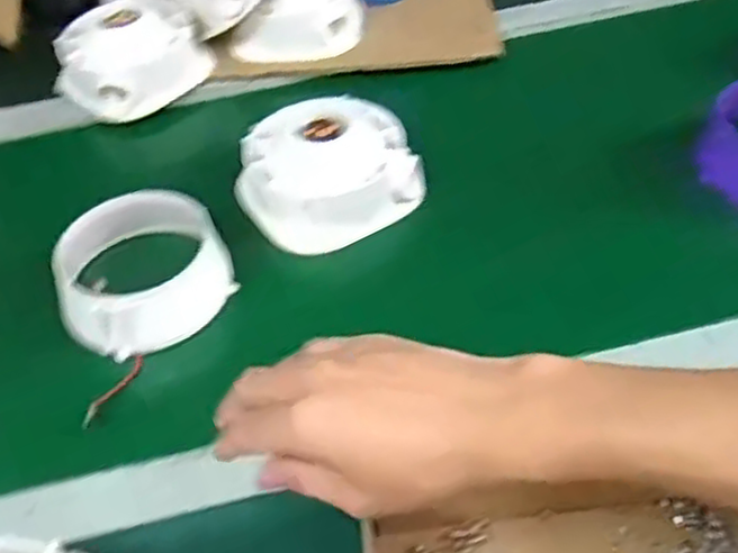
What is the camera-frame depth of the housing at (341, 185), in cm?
66.0
